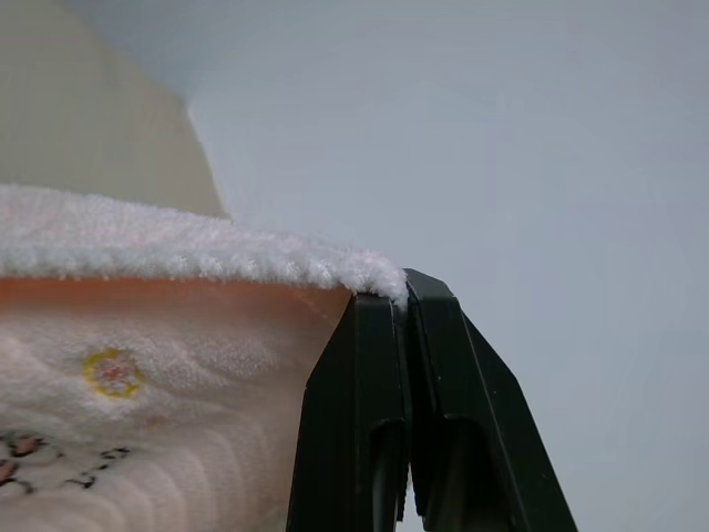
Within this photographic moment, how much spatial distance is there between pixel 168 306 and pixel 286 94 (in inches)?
33.39

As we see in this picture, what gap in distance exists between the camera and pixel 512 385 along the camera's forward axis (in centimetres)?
6.8

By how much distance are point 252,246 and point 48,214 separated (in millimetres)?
43

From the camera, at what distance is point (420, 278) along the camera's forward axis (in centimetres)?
8.6

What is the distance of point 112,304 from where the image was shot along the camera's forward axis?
0.095 meters

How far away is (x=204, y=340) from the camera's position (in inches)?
3.90

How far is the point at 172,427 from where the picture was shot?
0.112 metres

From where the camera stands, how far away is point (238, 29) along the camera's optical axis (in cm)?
86.4

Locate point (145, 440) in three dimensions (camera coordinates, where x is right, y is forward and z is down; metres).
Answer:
(-0.054, 0.115, 0.047)

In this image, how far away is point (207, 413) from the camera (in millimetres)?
110

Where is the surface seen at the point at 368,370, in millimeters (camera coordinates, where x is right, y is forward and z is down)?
(3, 66, 16)

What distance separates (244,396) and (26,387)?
0.050 m

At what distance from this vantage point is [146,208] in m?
0.098

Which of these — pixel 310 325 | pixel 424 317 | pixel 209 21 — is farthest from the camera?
pixel 209 21

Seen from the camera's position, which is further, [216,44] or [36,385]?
[216,44]

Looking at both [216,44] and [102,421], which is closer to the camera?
[102,421]

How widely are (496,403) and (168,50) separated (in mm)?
998

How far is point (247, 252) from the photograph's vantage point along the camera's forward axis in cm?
8.7

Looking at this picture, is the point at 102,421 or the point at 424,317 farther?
the point at 102,421

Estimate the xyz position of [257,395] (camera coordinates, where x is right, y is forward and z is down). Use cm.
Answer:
(-2.2, 10.7, 3.2)

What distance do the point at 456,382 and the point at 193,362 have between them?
6.3 centimetres

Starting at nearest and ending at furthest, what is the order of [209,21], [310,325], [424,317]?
[424,317] < [310,325] < [209,21]

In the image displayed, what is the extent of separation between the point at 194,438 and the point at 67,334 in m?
0.041
